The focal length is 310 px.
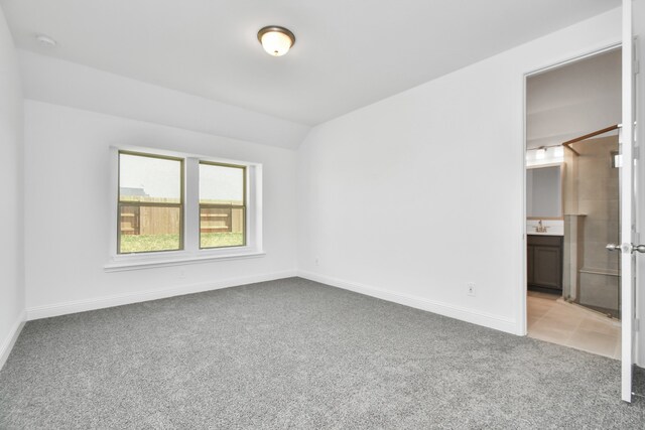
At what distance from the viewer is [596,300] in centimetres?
354

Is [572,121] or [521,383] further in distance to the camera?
[572,121]

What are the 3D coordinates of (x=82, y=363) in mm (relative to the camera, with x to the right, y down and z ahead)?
(-1742, 1074, 2248)

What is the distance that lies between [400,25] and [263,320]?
296cm

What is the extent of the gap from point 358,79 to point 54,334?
151 inches

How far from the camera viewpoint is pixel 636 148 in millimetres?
2082

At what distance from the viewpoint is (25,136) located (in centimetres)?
318

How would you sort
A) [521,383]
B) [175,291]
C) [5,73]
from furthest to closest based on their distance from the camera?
[175,291]
[5,73]
[521,383]

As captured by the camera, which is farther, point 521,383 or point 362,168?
point 362,168

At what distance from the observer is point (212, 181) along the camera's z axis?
4.75 meters

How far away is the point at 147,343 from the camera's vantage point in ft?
8.50

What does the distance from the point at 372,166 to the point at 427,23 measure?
1899mm

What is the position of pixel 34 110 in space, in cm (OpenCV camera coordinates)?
(-300, -109, 323)

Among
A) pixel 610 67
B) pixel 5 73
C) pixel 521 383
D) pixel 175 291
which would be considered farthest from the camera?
pixel 175 291

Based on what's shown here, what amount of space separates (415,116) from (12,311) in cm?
432

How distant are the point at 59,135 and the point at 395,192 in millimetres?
3836

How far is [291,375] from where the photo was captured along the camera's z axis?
2.08m

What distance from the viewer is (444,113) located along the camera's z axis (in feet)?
11.0

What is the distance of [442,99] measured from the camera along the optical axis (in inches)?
132

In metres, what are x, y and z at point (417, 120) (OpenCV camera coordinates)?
(1.11, -1.10, 3.61)

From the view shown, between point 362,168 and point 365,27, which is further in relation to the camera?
point 362,168

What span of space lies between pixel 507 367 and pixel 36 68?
482cm

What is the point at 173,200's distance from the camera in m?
4.34
